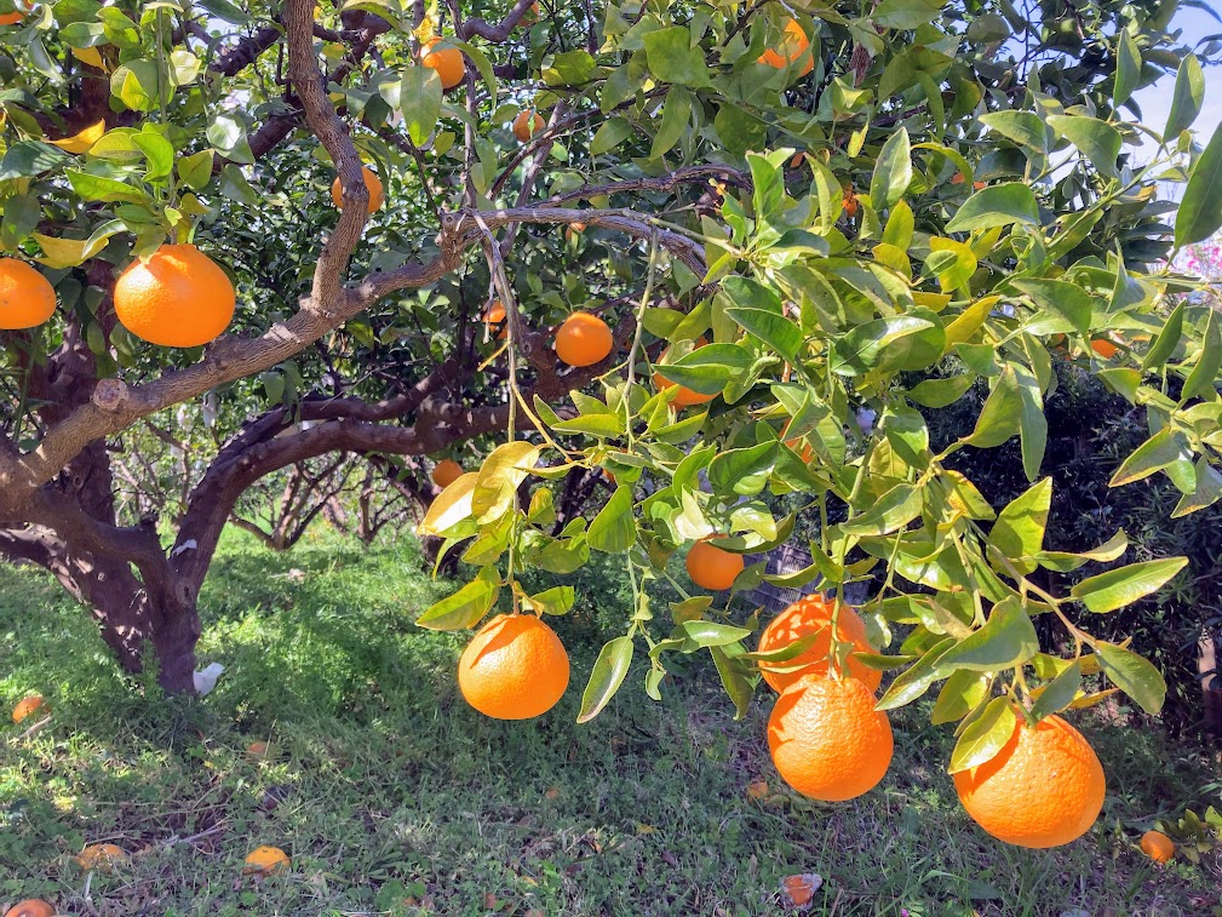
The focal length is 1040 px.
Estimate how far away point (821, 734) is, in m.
0.680
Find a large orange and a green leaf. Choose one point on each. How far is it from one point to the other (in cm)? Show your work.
Large orange: at (1037, 786), depth ≈ 62.2 cm
Green leaf: at (1125, 583), depth ≈ 58.9 cm
Difference across the image ≈ 13.1 cm
Depth difference = 62.2 - 58.9 = 3.3 cm
Total distance = √(difference across the image² + depth difference²) = √(13.1² + 3.3²) = 13.5 cm
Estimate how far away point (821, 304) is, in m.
0.617
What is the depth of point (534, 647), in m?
0.798
